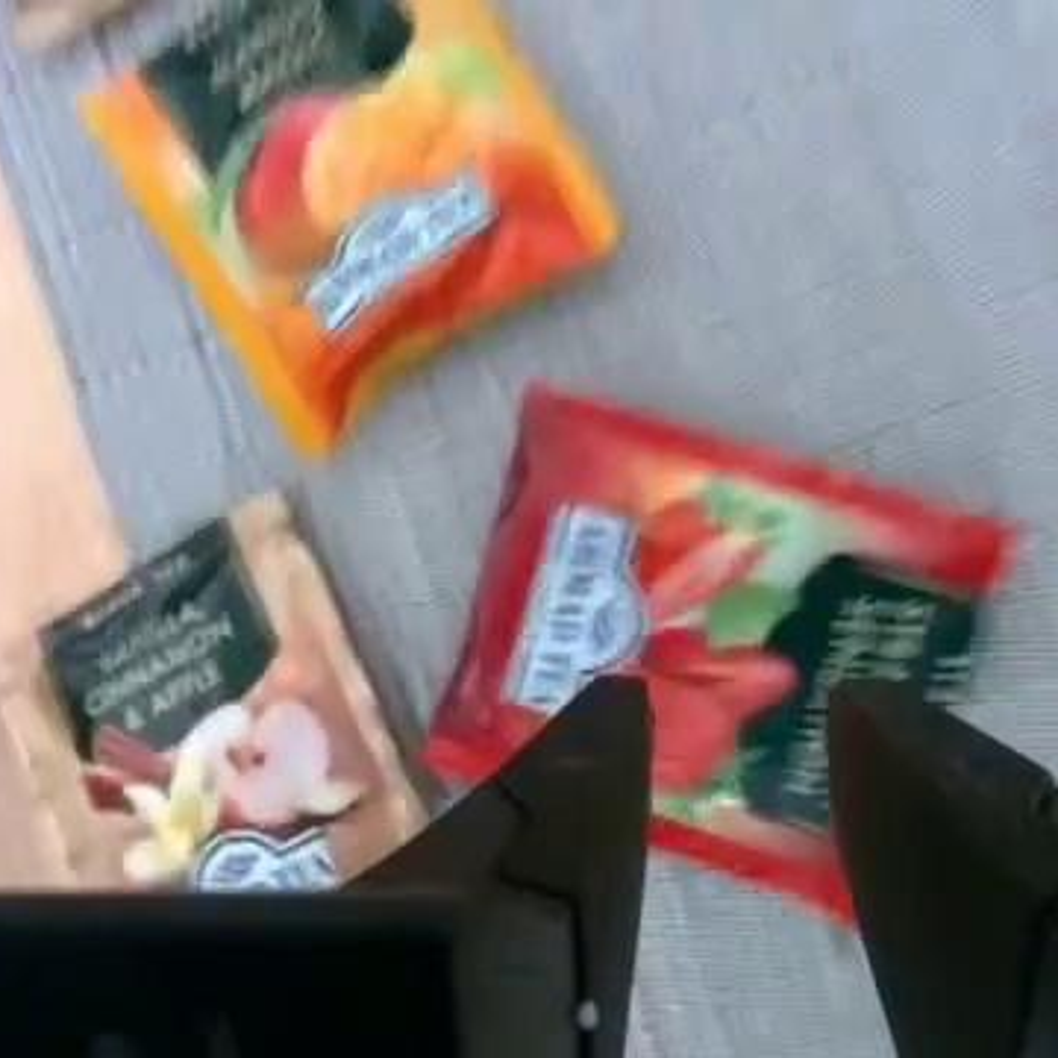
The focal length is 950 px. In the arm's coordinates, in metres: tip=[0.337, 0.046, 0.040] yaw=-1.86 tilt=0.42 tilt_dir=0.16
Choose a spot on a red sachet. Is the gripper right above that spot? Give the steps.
Red sachet: at (715, 630)
Spot straight below the gripper: (762, 660)
Error right in the image ≈ -0.007 m
Error up in the image ≈ 0.004 m
Image right, in the arm's axes = (cos(yaw), sin(yaw)) = (cos(-1.86), sin(-1.86)) = (-0.285, -0.958)
Image up, in the arm's axes = (-sin(yaw), cos(yaw)) = (0.958, -0.285)
Move = error right · image right + error up · image up = -0.007 · (-0.285, -0.958) + 0.004 · (0.958, -0.285) = (0.006, 0.006) m
Goal = tip + move = (0.337, 0.046) + (0.006, 0.006) = (0.343, 0.052) m
Length of the move = √(0.006² + 0.006²) = 0.008 m
Lined up (within 0.02 m)? 0.008 < 0.02, so yes
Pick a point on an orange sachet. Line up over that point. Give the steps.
Orange sachet: at (354, 207)
Spot straight below the gripper: (762, 660)
Error right in the image ≈ -0.066 m
Error up in the image ≈ 0.072 m
Image right, in the arm's axes = (cos(yaw), sin(yaw)) = (cos(-1.86), sin(-1.86)) = (-0.285, -0.958)
Image up, in the arm's axes = (-sin(yaw), cos(yaw)) = (0.958, -0.285)
Move = error right · image right + error up · image up = -0.066 · (-0.285, -0.958) + 0.072 · (0.958, -0.285) = (0.088, 0.043) m
Goal = tip + move = (0.337, 0.046) + (0.088, 0.043) = (0.425, 0.089) m
Length of the move = √(0.088² + 0.043²) = 0.098 m
Lined up before moving (within 0.02 m)? 0.098 ≥ 0.02, so no
